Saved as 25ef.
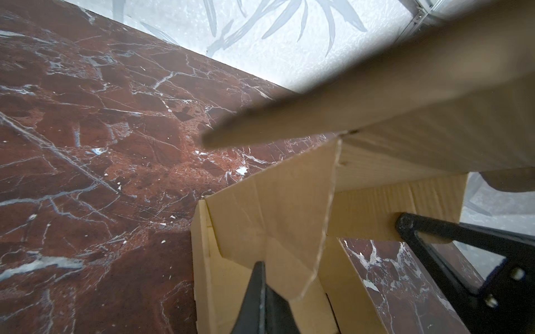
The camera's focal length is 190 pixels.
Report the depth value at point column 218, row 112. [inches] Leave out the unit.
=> 14
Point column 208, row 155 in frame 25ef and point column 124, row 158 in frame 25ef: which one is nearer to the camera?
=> point column 124, row 158 in frame 25ef
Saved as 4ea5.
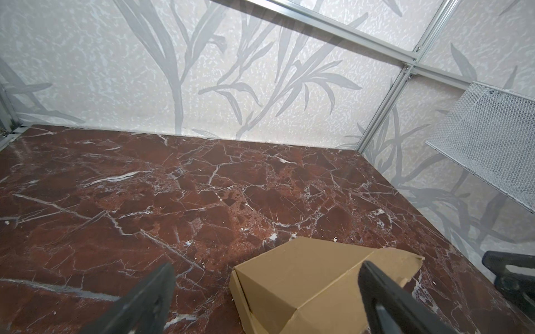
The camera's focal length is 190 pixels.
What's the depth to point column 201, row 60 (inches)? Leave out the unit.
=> 21
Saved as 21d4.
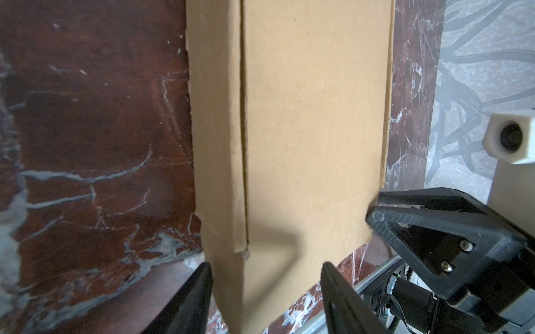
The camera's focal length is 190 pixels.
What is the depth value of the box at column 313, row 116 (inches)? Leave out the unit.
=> 4
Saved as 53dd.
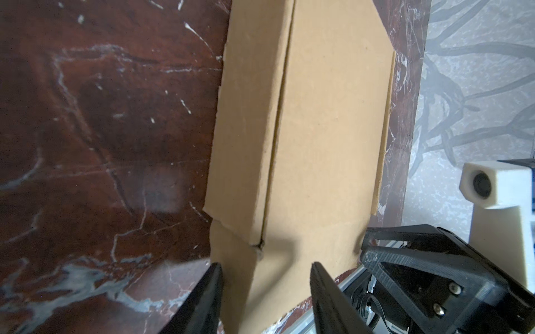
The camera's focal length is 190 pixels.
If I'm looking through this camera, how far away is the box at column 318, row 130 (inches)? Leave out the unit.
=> 4
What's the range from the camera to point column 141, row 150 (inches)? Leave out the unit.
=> 4
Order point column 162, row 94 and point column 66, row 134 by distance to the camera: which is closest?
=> point column 66, row 134
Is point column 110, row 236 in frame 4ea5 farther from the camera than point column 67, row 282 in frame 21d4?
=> Yes.
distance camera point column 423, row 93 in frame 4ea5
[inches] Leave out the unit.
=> 28
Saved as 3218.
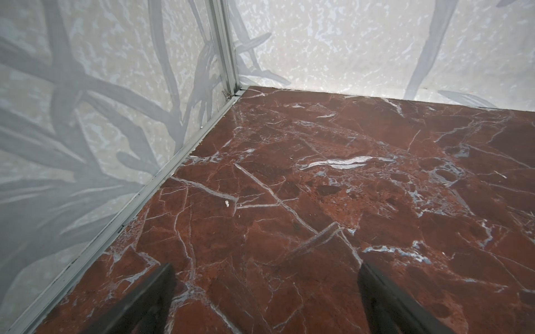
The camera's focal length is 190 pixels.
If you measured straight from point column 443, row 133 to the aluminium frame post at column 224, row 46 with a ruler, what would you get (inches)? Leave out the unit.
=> 17
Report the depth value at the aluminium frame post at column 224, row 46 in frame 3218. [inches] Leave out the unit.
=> 16
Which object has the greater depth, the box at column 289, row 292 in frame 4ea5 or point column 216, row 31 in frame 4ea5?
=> point column 216, row 31 in frame 4ea5
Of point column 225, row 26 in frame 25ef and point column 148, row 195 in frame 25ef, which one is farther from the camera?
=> point column 225, row 26 in frame 25ef
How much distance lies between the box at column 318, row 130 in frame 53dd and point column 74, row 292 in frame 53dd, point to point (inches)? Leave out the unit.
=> 5
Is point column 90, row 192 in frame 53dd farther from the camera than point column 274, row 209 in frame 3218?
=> No.
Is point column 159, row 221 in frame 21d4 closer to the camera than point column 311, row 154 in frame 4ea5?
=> Yes.
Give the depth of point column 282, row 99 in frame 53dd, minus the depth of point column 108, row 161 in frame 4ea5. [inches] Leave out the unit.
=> -14
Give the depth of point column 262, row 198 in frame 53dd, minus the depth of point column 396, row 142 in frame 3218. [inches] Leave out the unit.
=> -7
